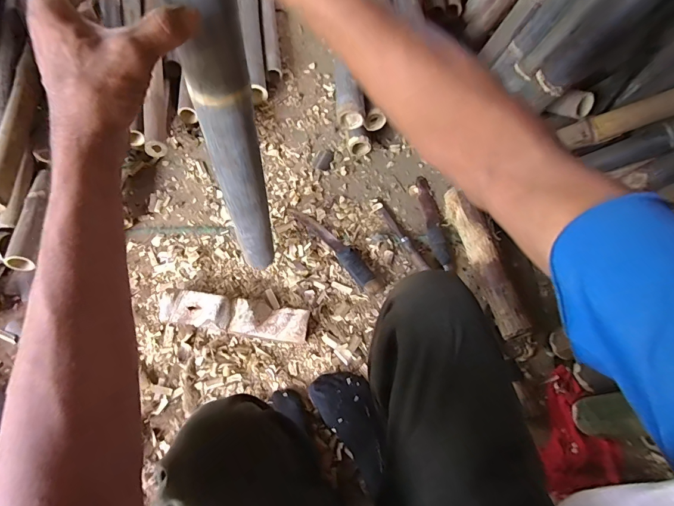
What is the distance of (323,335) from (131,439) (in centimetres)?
56.0

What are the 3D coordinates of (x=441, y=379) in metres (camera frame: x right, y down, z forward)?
(0.098, 0.120, 0.371)

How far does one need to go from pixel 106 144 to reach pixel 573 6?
90.9 cm

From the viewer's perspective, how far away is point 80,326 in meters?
0.209

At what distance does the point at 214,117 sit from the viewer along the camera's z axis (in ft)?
1.380

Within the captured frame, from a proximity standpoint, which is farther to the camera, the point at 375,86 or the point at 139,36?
the point at 375,86

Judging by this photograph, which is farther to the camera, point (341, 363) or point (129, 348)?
point (341, 363)

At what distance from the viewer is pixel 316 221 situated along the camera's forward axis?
2.973 ft

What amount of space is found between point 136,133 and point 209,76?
0.601 metres

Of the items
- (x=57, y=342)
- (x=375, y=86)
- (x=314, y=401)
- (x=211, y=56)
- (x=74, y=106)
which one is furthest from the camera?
(x=314, y=401)

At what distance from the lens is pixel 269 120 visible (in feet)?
3.425

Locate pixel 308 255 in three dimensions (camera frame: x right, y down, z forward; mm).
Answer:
(-68, 5, 857)

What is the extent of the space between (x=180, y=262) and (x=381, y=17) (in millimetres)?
696

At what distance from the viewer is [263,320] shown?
759 mm

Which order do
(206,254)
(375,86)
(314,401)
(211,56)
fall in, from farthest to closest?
(206,254), (314,401), (211,56), (375,86)

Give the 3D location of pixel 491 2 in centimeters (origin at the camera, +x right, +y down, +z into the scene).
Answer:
(41.7, -68.7, 108.5)

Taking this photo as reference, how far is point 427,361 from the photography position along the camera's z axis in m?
0.372

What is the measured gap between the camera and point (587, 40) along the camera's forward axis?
32.22 inches

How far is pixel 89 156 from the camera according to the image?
230 millimetres

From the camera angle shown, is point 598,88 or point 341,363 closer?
point 341,363

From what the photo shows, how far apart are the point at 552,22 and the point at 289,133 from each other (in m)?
0.622

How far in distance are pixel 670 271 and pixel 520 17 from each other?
950mm

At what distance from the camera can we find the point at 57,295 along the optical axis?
20.8 cm
